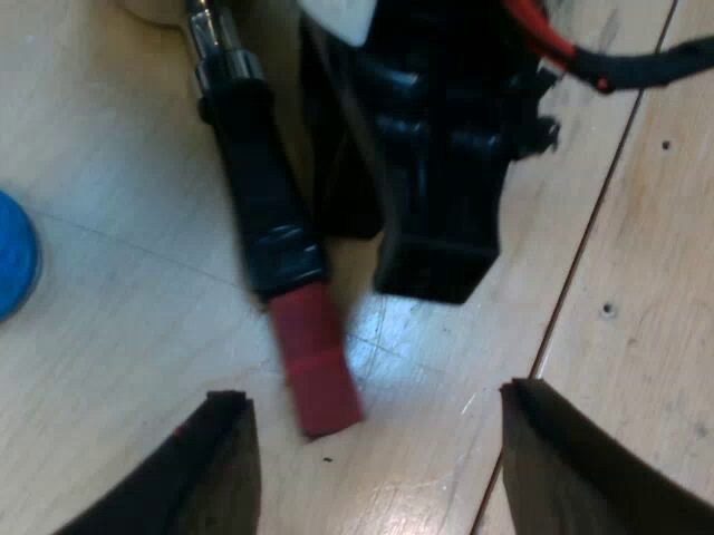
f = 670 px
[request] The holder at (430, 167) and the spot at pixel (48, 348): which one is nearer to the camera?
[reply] The holder at (430, 167)
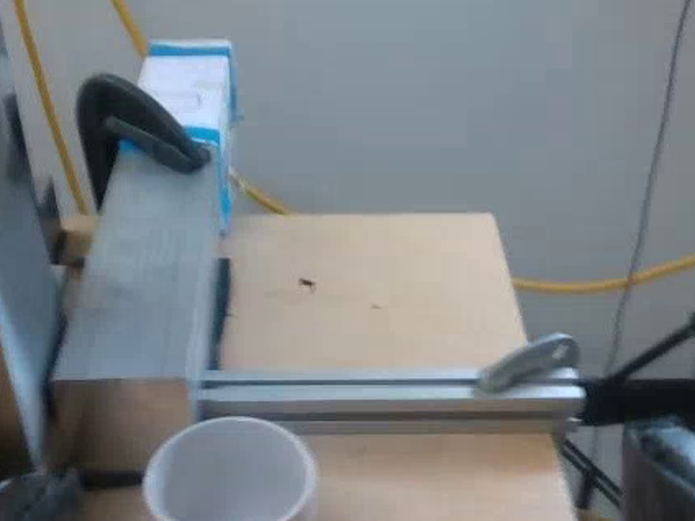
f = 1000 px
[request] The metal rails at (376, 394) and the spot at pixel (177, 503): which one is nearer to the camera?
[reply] The spot at pixel (177, 503)
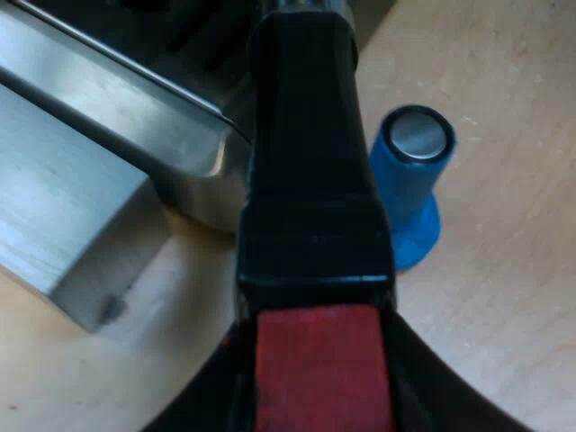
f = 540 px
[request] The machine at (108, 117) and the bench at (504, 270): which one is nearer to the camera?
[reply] The machine
